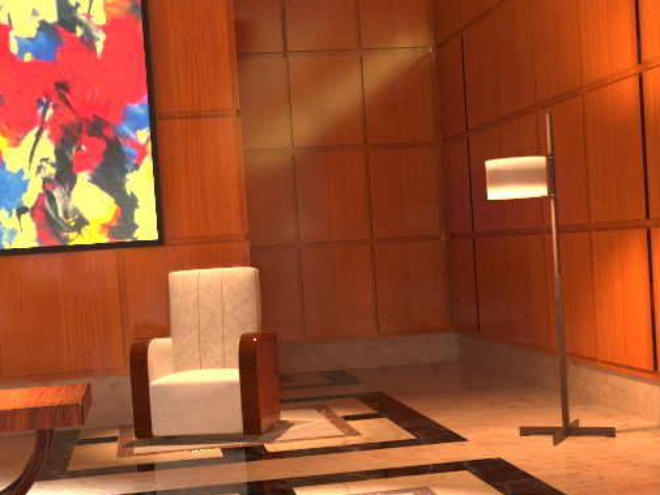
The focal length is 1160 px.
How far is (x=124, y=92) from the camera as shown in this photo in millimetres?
7290

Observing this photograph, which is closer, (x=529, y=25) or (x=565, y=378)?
(x=565, y=378)

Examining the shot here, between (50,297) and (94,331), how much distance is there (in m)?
0.35

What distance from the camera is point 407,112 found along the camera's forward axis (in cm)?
989

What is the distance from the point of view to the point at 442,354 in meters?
9.97

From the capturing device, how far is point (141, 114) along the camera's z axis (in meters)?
7.30

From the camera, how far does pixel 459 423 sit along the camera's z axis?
258 inches

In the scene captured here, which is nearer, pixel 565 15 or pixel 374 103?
pixel 565 15

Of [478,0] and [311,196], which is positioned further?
[311,196]

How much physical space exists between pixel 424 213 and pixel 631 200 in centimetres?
379

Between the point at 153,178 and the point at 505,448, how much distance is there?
2.92 meters

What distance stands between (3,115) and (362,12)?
3695 mm

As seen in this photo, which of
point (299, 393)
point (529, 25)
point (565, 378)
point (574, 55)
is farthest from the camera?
point (299, 393)

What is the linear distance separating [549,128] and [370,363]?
434 centimetres

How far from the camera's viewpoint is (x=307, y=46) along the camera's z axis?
975 centimetres

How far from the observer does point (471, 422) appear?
657 centimetres

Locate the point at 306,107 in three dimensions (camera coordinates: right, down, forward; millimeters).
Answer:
(-197, -1166, 9749)

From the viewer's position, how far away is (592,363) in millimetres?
6917

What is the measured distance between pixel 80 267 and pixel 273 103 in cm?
296

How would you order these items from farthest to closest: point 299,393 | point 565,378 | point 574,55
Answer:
point 299,393
point 574,55
point 565,378

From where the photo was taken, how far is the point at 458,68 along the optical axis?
9.32 metres

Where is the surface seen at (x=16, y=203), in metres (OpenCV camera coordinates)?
(-1.94, -0.27, 7.18)

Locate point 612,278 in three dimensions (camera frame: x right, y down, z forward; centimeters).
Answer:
(159, 18, 651)
